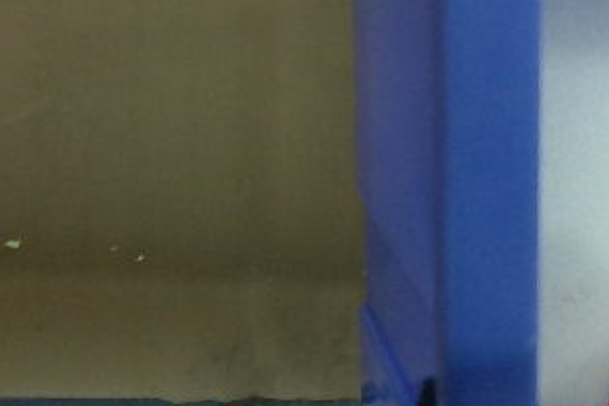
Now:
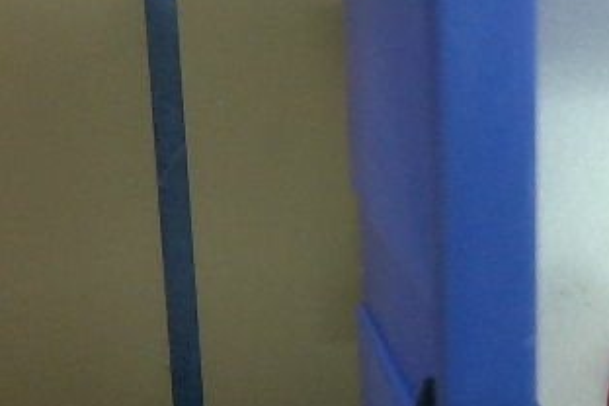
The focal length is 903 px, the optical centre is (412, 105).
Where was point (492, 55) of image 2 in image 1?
moved
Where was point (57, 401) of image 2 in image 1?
out of view
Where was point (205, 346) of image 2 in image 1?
out of view
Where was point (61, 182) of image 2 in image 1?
out of view
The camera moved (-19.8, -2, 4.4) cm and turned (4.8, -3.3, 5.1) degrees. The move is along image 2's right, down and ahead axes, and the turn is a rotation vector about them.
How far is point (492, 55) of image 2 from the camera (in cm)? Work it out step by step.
Match in image 1: it moved, so can't triangulate
Depth by eye ≈ 10.9 cm
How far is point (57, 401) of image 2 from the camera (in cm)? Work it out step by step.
Match in image 1: out of view, so can't triangulate
Depth by eye ≈ 30.8 cm
